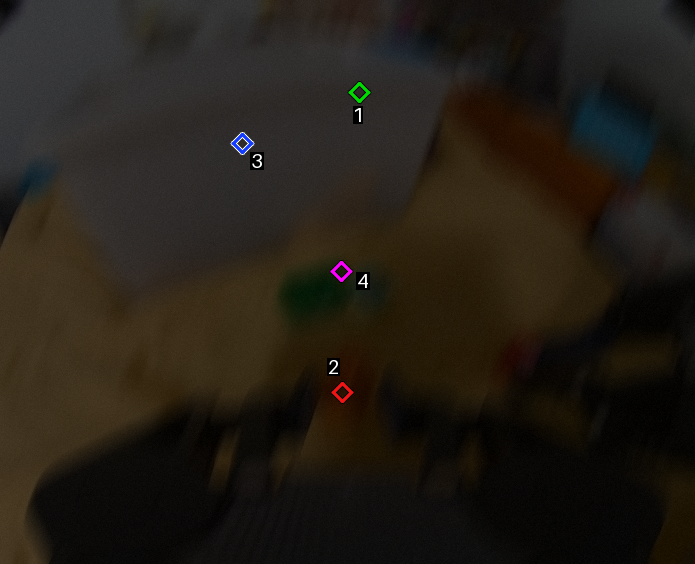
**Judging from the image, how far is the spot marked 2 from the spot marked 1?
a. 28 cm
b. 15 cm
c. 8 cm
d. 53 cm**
b

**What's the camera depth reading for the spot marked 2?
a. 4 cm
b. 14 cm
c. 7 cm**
b

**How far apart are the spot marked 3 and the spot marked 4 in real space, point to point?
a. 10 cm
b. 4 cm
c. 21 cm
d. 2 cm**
a

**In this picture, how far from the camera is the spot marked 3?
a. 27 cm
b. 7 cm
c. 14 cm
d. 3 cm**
c

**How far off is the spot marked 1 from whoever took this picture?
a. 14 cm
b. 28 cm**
a

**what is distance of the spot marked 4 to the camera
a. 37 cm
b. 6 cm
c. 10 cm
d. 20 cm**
d

